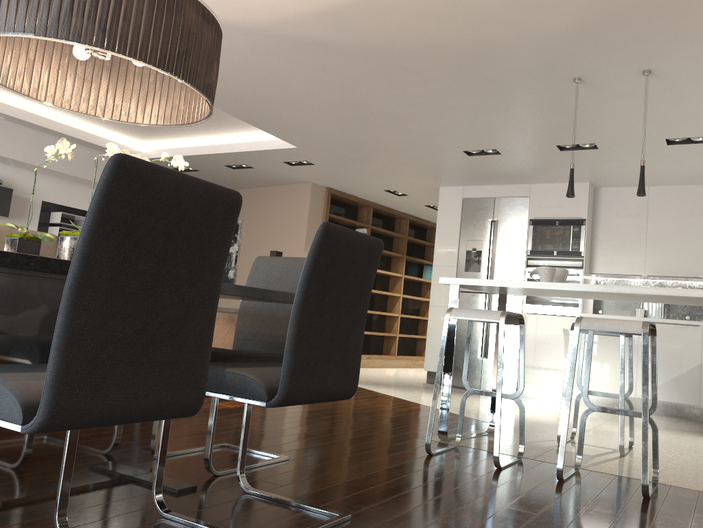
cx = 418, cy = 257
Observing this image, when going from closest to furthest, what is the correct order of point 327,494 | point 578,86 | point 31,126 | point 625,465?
point 327,494
point 625,465
point 578,86
point 31,126

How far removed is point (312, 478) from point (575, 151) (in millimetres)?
4324

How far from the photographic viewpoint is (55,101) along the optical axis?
2378 mm

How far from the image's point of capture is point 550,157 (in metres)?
6.13

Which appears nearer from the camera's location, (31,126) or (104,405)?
(104,405)

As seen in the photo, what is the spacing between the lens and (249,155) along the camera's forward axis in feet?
23.3

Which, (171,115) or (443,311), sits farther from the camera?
(443,311)

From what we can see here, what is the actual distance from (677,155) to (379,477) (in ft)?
14.6

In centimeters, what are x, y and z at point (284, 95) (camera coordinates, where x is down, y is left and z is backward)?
(-137, 112, -508)

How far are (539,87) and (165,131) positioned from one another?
472 cm

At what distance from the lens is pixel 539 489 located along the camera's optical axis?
107 inches

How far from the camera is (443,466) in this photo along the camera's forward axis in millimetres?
3002

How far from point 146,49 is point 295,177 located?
617 centimetres

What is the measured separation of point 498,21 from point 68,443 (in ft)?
10.0

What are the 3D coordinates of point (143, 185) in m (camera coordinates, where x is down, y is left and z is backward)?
(-0.15, 0.57, -1.26)

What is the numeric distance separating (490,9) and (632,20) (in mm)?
807

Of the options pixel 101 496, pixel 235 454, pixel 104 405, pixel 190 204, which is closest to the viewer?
pixel 104 405

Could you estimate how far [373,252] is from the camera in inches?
81.4

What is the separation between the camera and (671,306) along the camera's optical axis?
6.88 m

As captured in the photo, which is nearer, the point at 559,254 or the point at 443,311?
the point at 559,254

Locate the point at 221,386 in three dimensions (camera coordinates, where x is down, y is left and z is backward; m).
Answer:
(0.40, 0.61, -1.87)

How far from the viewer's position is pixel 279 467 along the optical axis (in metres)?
2.68

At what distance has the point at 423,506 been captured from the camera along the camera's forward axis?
230 cm
